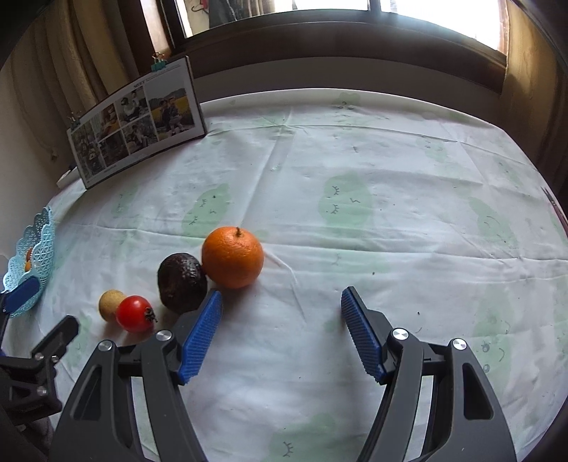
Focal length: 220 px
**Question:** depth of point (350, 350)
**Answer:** approx. 10.4 cm

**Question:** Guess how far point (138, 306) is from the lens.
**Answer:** approx. 11.6 cm

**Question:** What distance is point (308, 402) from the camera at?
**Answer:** approx. 9.0 cm

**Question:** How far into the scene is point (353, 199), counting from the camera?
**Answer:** approx. 17.3 cm

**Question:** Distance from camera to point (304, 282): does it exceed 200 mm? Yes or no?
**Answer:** no

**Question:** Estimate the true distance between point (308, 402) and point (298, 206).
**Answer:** approx. 14.2 cm

